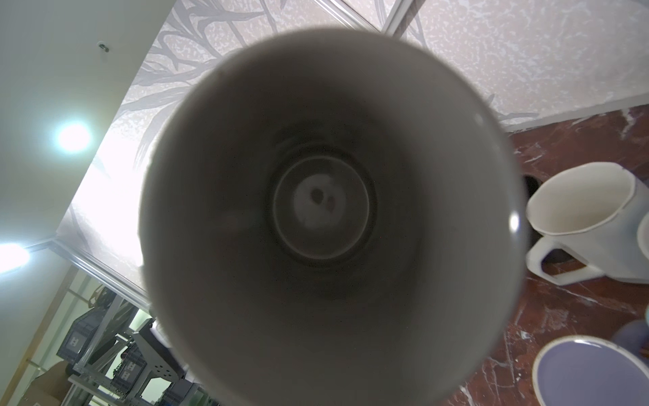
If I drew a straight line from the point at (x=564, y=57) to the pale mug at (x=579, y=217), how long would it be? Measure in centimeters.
around 31.1 cm
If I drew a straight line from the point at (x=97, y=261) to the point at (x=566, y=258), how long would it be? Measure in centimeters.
around 114.8 cm
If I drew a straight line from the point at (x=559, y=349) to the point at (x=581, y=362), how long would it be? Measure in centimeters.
around 1.5 cm
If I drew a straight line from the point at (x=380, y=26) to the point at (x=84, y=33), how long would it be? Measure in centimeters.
around 187.6 cm
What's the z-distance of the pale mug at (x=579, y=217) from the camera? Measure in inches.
around 10.5 in
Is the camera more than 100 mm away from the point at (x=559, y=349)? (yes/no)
yes
